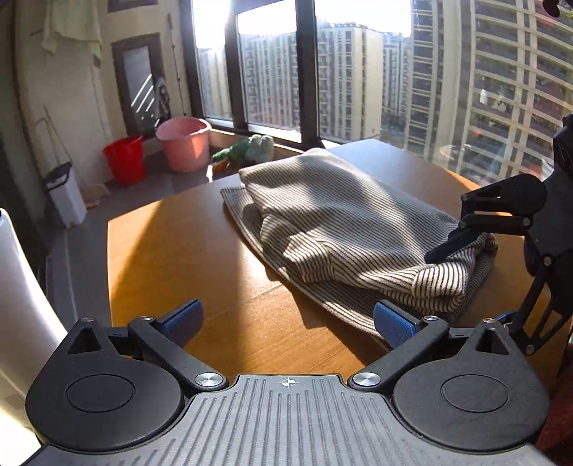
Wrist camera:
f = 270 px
more remote of the point at <433, 262> and the point at <66, 302>: The point at <66, 302>.
camera depth of the point at <203, 174>: 180.3 centimetres.
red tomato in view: No.
